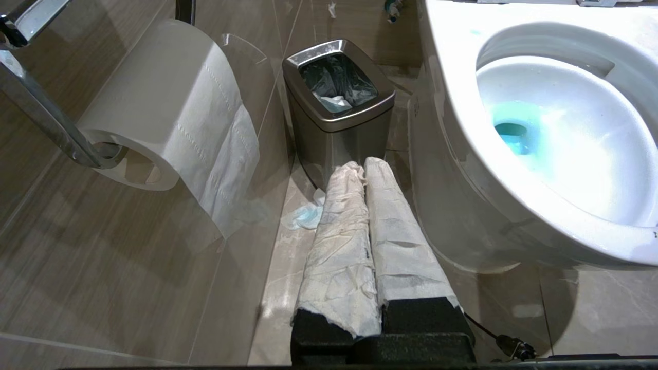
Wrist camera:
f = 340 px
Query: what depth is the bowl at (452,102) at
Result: I'd say 47.6 cm.
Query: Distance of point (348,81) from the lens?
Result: Around 79.2 cm.
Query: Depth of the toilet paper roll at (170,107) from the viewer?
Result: 20.7 cm, roughly.
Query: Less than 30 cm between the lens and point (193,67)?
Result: yes
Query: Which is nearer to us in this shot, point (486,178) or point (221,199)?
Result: Point (221,199) is in front.
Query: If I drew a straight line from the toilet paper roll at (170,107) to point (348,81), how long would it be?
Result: Straight line: 63.5 cm.
